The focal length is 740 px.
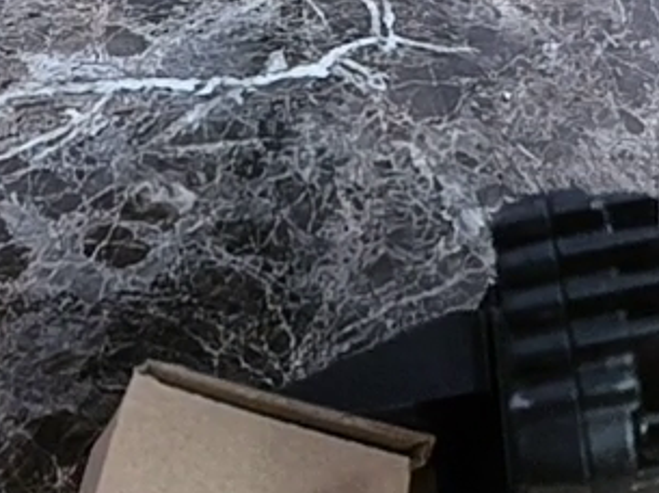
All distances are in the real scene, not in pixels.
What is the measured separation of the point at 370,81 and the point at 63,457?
187 millimetres

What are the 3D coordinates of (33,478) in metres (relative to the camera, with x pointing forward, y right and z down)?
(0.177, -0.077, 0.061)

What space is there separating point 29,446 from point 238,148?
0.403 feet

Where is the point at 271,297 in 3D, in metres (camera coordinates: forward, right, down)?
(0.231, -0.018, 0.016)

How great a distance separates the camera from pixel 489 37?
339 millimetres

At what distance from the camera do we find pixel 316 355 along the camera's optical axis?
0.743ft

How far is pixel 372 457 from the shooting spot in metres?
0.12

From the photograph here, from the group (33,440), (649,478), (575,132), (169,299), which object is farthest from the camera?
(575,132)

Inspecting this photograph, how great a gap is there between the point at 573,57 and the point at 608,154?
0.204 feet

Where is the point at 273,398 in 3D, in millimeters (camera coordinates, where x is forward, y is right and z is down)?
(119, -9, 25)

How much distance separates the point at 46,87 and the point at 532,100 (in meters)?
0.21

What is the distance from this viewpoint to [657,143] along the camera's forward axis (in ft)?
1.16

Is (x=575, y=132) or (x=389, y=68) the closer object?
(x=389, y=68)

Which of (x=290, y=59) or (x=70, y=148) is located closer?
(x=70, y=148)

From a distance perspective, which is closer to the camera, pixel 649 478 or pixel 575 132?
pixel 649 478

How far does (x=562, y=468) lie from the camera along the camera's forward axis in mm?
108

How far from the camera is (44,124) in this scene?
9.01 inches

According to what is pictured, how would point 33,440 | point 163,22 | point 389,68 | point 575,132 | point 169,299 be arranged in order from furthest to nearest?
point 575,132, point 389,68, point 163,22, point 169,299, point 33,440

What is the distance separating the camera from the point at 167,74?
0.26m

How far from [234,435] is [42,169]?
14.2 cm

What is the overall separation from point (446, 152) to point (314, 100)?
0.06 meters

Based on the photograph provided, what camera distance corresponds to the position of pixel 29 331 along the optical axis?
0.642ft

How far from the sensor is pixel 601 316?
11.5 cm
